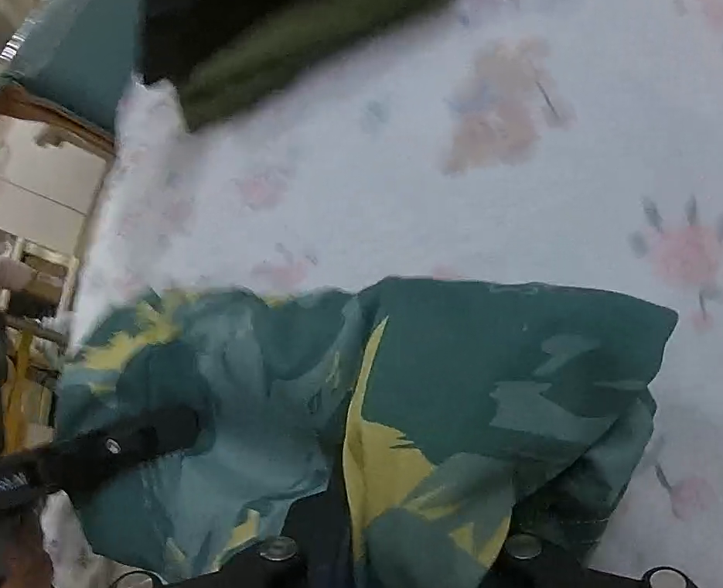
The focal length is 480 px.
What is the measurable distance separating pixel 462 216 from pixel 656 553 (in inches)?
5.32

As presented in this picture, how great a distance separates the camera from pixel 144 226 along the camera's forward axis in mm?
395

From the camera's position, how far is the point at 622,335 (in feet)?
0.274

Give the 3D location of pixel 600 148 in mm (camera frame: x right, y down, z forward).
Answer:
(83, -54, 149)

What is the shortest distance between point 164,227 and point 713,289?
365 mm

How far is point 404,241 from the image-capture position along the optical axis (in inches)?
7.55

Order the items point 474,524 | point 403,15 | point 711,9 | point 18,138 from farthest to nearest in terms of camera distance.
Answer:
point 18,138
point 403,15
point 711,9
point 474,524

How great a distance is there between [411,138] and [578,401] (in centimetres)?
15.9

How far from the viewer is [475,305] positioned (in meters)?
0.098

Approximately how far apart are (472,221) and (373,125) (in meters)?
0.089

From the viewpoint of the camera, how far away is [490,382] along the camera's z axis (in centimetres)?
8.8

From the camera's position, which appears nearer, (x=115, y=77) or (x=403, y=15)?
(x=403, y=15)

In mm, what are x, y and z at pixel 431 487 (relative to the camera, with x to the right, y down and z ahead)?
(13, 36, 84)

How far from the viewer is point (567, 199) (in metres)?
0.152

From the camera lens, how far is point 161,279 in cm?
33.2

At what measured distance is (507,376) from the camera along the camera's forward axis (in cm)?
8.7

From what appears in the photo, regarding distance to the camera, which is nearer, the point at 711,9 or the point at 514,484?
the point at 514,484

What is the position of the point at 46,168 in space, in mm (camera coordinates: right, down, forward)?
(-1774, -739, 2190)

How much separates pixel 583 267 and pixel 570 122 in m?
0.060

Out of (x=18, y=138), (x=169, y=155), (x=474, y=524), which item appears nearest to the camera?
(x=474, y=524)

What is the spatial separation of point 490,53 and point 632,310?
160 millimetres

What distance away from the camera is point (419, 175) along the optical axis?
7.83 inches

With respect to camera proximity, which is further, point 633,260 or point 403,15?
point 403,15
